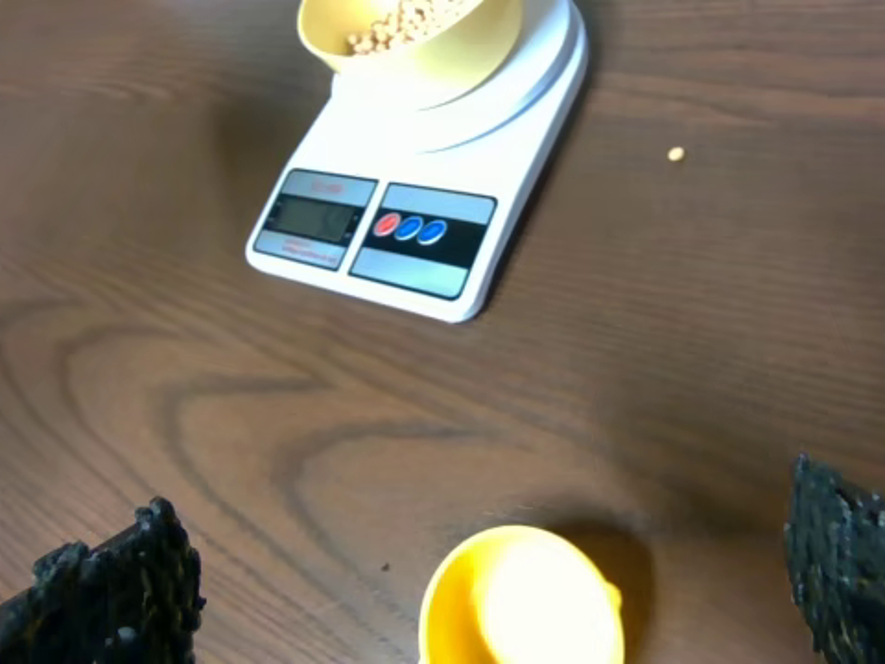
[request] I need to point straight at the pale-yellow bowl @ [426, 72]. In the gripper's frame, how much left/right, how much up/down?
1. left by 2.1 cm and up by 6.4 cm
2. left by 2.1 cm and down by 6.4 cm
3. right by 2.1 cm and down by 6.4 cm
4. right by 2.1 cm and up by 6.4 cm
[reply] 1
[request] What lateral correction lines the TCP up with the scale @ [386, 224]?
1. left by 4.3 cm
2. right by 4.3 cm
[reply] 1
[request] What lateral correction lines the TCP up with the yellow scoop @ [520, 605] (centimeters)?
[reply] Right by 1.8 cm.
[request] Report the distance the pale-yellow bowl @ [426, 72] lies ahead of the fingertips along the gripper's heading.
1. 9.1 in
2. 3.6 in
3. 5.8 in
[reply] 1
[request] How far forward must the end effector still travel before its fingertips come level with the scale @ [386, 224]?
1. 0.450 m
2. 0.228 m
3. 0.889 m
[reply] 2
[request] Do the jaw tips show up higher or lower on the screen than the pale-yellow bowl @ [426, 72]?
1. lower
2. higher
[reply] 1
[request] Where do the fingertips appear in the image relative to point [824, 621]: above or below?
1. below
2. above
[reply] 2
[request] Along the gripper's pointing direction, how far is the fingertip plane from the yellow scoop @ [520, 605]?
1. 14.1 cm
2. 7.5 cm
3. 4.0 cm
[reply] 2
